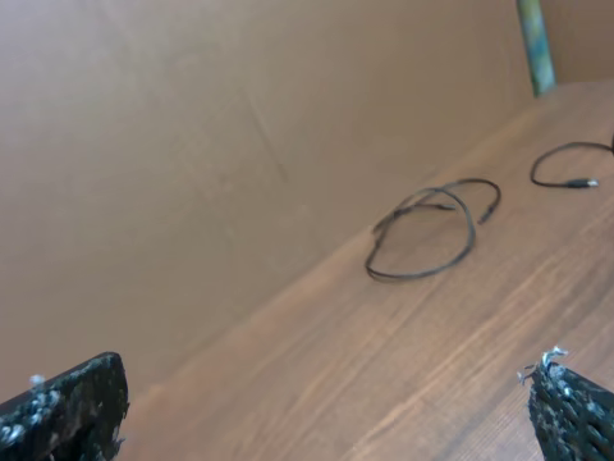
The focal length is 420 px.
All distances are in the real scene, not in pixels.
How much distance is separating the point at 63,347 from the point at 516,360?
63.1 cm

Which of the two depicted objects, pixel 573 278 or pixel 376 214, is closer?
pixel 573 278

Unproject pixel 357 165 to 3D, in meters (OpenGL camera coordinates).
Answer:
(0.100, 0.127, -0.814)

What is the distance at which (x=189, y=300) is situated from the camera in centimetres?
71.7

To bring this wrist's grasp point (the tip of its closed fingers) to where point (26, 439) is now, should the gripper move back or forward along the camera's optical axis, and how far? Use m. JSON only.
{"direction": "back", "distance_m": 0.027}

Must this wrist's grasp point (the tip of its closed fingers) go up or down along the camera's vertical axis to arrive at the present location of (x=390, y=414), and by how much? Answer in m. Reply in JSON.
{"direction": "down", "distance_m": 0.165}

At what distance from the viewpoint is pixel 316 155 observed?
2.540 ft

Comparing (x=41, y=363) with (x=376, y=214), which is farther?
(x=376, y=214)

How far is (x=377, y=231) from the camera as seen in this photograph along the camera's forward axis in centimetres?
79.5

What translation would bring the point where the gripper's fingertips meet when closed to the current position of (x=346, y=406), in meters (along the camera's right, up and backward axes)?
(0.040, -0.171, -0.386)

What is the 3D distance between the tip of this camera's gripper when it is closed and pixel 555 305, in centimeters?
46.0

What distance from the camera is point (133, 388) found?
0.701 m

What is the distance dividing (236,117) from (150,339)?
1.293 ft

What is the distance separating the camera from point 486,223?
2.147ft

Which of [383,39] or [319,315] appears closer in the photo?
[319,315]

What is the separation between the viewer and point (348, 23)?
754mm

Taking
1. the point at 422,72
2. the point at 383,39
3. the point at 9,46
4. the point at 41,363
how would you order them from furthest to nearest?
1. the point at 422,72
2. the point at 383,39
3. the point at 41,363
4. the point at 9,46

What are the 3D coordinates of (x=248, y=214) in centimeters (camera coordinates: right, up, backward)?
(-10.1, 2.8, -73.7)

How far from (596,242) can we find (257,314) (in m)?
0.533

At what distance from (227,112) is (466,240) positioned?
1.439 feet

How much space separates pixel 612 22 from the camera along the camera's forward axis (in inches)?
32.59

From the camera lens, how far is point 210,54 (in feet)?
2.186

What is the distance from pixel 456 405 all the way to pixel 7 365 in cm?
61.9

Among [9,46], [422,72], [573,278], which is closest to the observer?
[573,278]

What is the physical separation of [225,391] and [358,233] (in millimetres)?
384

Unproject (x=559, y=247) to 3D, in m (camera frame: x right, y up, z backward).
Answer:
(0.336, -0.023, -0.530)

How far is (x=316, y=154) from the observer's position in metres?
0.774
